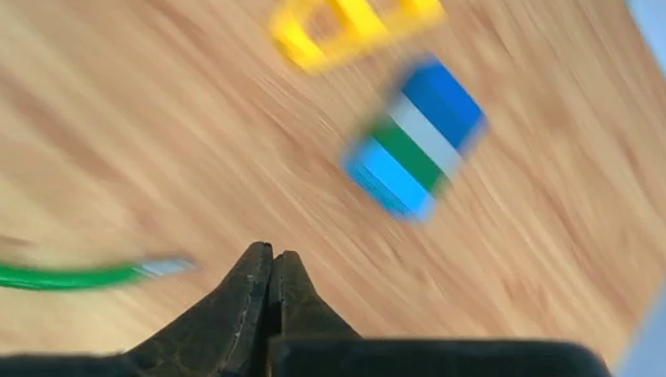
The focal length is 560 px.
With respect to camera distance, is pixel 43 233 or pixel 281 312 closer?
pixel 281 312

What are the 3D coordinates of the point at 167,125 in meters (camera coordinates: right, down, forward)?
(-0.103, -0.039, 0.339)

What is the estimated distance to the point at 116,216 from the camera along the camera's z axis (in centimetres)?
32.8

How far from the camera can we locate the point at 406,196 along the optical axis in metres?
0.396

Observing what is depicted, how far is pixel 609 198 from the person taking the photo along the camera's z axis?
0.558 meters

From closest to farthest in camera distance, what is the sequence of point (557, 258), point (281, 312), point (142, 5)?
point (281, 312)
point (142, 5)
point (557, 258)

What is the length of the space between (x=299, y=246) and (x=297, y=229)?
1.2 centimetres

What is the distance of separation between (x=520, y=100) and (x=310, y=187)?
215 millimetres

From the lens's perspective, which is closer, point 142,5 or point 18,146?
point 18,146

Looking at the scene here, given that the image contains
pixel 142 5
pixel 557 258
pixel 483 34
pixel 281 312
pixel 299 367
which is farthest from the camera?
pixel 557 258

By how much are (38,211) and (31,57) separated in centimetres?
8.6

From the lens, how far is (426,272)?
0.451m

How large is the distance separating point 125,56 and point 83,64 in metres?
0.024

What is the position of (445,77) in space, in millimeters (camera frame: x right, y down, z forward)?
(80, -80, 406)

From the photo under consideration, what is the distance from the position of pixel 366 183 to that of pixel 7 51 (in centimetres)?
23.9

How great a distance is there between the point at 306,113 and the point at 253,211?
77mm

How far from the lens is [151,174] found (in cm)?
33.6

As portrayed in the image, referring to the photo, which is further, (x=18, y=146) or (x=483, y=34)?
(x=483, y=34)

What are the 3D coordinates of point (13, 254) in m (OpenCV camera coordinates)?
(-0.179, 0.037, 0.301)

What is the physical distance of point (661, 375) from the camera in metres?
0.604

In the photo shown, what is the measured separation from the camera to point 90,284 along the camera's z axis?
0.313m

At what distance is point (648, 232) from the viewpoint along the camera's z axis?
0.594m

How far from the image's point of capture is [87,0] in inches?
12.23
